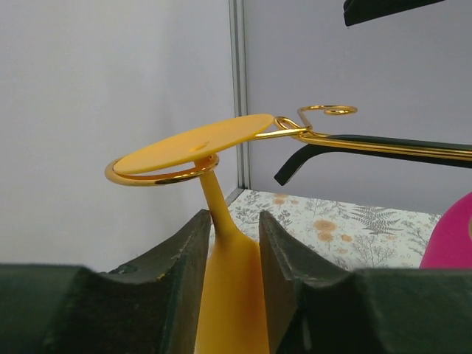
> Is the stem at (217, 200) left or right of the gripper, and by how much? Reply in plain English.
Taken left-right from the claw, the stem at (217, 200) is located 0.6cm to the left.
